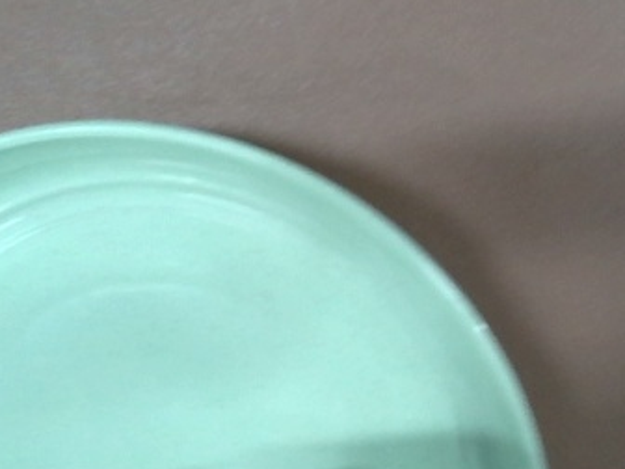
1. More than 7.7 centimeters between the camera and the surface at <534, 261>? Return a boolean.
True
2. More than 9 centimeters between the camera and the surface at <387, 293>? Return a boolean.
True
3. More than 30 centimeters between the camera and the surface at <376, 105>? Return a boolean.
False
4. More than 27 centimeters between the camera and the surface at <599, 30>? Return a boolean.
False
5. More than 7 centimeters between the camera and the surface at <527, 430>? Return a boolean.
True
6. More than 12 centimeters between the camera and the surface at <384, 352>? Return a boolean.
True
